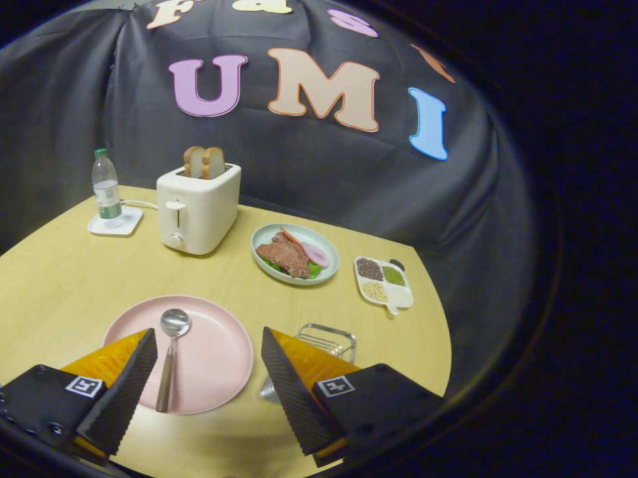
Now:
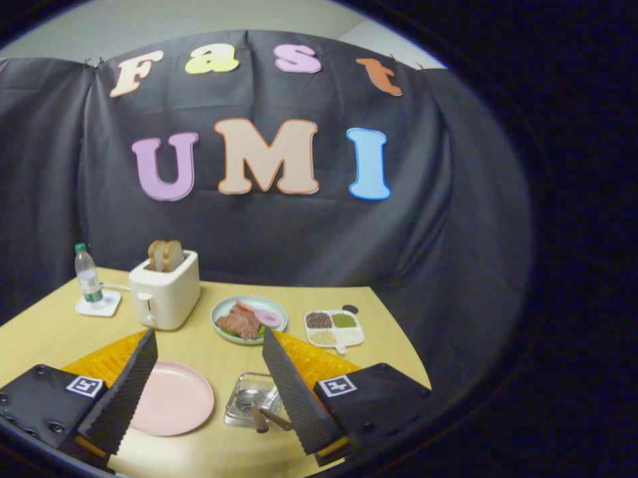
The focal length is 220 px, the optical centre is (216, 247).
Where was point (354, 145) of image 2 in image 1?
[415, 101]
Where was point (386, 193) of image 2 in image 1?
[444, 155]
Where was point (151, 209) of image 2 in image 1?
[186, 128]
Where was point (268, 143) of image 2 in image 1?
[327, 76]
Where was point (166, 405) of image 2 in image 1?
[185, 357]
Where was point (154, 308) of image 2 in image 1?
[184, 223]
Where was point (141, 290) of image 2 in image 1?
[171, 198]
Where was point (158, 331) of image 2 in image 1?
[185, 258]
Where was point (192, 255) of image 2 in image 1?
[234, 167]
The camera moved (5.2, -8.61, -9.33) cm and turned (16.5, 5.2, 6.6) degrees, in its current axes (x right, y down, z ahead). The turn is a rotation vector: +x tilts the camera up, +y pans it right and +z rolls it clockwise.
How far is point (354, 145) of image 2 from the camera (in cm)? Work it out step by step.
Match in image 1: (415, 101)
Lens distortion: too large to triangulate
Depth by eye ≈ 55.5 cm
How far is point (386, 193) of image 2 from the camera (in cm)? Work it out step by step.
Match in image 1: (444, 155)
Lens distortion: too large to triangulate
Depth by eye ≈ 56.8 cm
